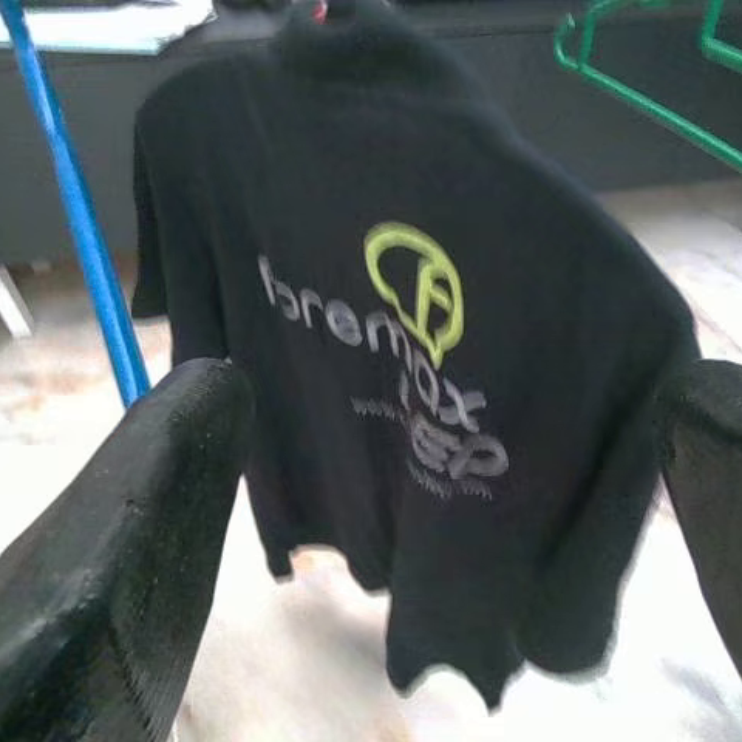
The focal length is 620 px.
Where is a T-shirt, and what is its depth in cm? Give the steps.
Pixel: (421, 354)
Edges: (145, 99), (626, 580)
Apparent size = sqrt((626 - 145)^2 + (580 - 99)^2) = 680 px
Real size: about 39.2 cm
Depth = focal length * real size / apparent size = 620 * 39.2 / 680 = 35.7 cm
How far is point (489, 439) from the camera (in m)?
0.340
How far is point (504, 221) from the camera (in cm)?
25.0
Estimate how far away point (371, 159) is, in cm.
27.7
